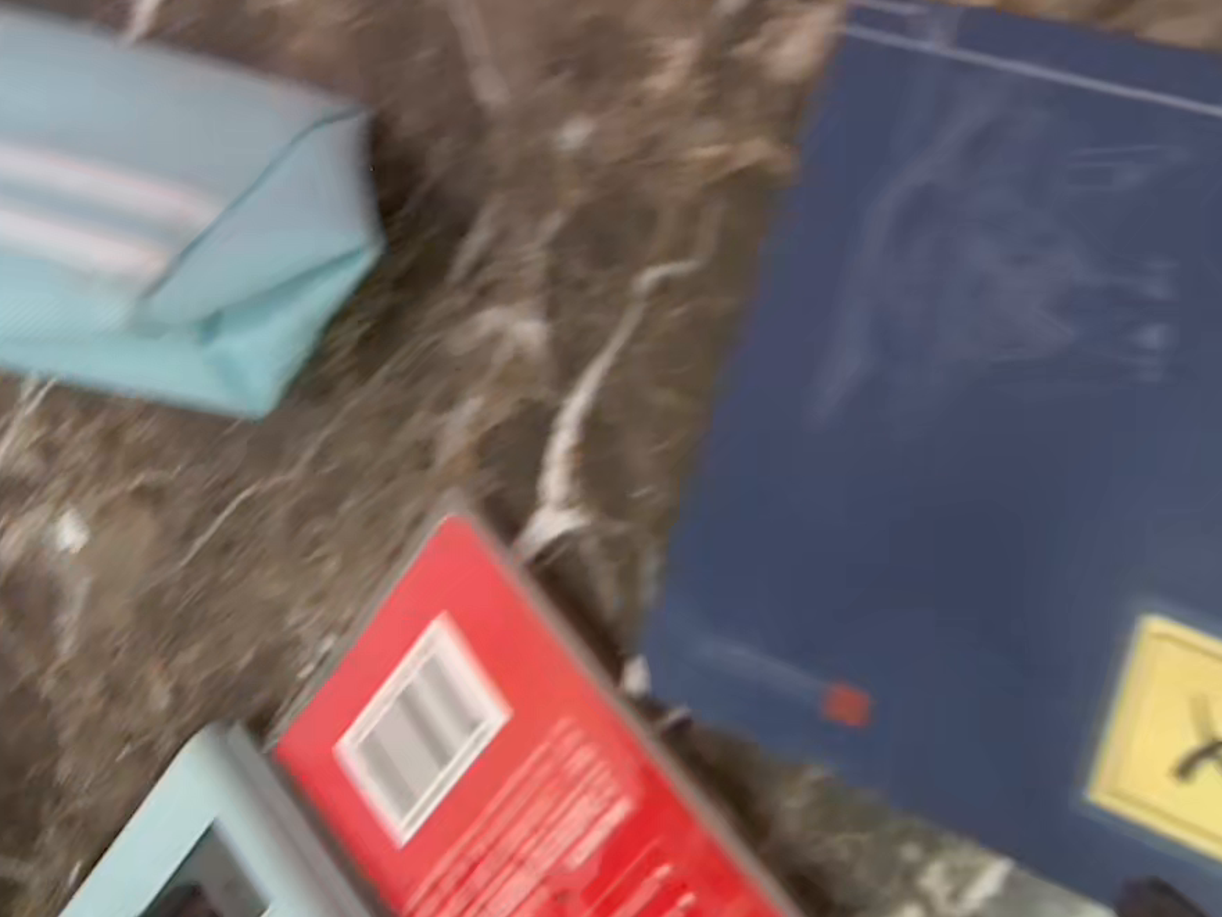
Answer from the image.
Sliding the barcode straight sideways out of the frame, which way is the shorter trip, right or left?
left
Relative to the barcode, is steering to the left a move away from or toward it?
toward
